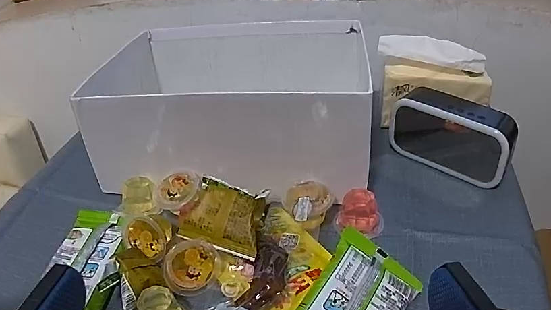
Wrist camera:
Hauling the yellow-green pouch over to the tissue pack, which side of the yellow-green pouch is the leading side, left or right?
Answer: right
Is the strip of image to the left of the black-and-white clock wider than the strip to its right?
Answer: yes
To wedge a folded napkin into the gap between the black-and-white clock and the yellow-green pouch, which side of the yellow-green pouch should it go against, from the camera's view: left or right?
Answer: right
